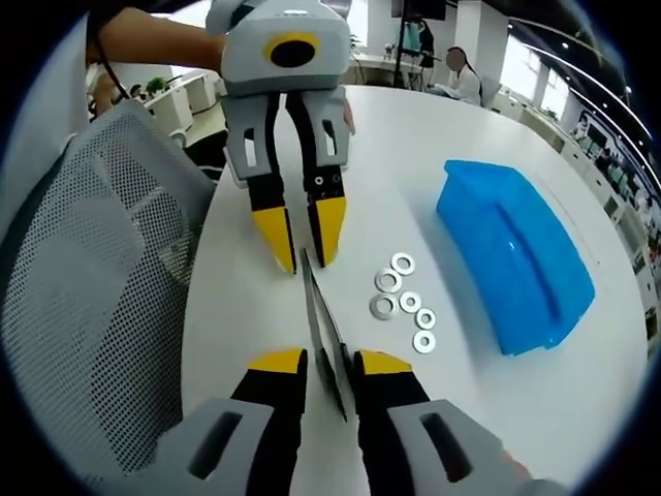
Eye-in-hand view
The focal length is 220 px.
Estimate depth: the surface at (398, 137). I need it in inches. 11.4 inches
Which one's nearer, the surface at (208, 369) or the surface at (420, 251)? the surface at (208, 369)
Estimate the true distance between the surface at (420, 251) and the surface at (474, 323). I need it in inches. 2.9 inches
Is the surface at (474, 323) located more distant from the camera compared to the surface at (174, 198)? nope
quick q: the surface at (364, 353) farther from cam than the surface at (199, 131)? nope
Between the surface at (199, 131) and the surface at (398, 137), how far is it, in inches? 115.1 inches
